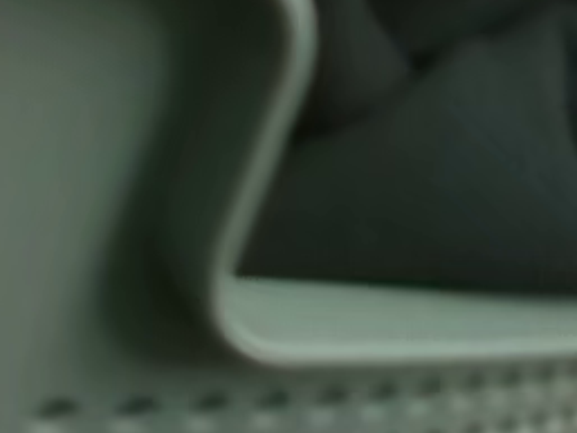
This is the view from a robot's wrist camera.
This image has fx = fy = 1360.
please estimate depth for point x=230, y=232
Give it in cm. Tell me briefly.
10.8 centimeters.

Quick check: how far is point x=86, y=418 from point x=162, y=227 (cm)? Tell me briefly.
Roughly 2.5 centimeters in a straight line.

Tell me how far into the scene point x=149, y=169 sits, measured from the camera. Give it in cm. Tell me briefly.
Somewhere near 10.8 centimeters.

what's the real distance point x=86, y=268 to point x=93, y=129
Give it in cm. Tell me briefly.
It comes to 1.6 centimeters.

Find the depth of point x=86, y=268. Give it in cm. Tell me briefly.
It's 11.3 centimeters away.

